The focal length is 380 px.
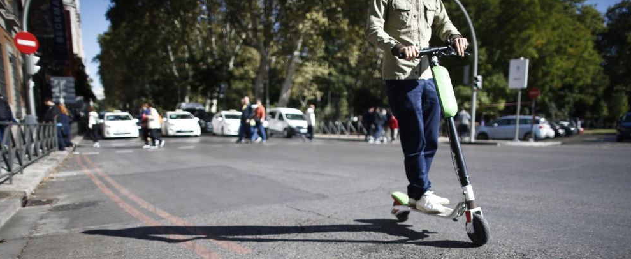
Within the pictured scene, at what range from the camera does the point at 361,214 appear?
3475 millimetres

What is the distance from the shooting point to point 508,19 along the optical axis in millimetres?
25832

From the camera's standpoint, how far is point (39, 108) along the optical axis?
21.1 metres

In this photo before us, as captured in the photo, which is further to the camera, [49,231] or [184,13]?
[184,13]

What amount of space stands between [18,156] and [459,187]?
6.40 m

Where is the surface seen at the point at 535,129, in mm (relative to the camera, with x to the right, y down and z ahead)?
(12362, 17, 20993)

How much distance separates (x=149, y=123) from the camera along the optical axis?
13.1m

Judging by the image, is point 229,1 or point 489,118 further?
point 489,118

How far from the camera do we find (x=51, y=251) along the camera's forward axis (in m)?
2.71

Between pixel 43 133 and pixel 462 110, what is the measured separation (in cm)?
1857

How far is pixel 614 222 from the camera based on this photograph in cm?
290

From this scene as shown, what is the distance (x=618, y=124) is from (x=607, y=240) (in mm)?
21681

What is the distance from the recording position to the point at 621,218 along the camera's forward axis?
3.00 m

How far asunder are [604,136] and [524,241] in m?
28.2

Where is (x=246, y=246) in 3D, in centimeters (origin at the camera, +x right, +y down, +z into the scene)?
(-48, 81, 266)

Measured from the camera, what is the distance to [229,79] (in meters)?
33.5

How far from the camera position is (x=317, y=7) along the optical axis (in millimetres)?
21949

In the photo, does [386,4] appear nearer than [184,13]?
Yes

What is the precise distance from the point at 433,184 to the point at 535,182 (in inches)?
53.6

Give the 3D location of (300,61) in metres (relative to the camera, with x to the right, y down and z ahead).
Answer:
(-1.27, -5.83, 32.74)

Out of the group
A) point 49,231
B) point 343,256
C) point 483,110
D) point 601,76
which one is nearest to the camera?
point 343,256

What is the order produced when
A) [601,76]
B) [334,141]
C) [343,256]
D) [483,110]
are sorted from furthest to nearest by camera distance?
[601,76]
[483,110]
[334,141]
[343,256]

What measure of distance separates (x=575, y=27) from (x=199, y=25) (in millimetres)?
31094
